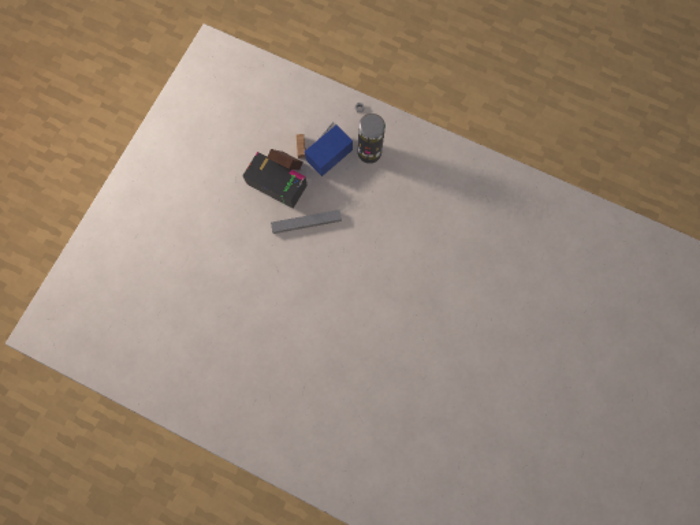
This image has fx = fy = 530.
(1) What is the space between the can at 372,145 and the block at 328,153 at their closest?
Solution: 1.1 centimeters
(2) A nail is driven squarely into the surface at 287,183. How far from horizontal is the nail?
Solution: 90 deg
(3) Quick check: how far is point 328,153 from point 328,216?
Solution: 13.3 centimeters
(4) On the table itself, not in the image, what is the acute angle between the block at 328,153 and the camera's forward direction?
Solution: 47 deg
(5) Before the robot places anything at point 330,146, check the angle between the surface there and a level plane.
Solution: 1 deg
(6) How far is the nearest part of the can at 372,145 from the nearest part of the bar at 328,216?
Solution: 12.4 centimeters
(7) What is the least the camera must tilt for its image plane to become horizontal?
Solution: 13 deg
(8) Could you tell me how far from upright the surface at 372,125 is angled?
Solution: 90 deg
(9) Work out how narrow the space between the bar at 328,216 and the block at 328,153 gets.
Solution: 8.6 centimeters
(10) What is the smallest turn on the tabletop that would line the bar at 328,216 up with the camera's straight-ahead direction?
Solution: 79 deg
